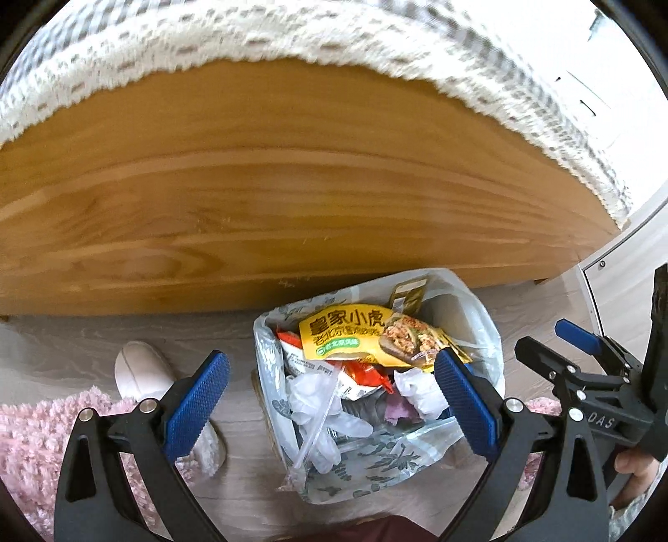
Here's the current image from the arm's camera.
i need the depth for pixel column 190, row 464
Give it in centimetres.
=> About 22.9 centimetres
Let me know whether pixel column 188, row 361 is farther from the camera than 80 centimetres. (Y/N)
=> N
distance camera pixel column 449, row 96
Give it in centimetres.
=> About 10.1 centimetres
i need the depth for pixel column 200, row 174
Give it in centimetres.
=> About 13.0 centimetres
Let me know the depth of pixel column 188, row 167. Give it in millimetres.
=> About 123 millimetres
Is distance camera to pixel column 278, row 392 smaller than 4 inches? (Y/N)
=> N
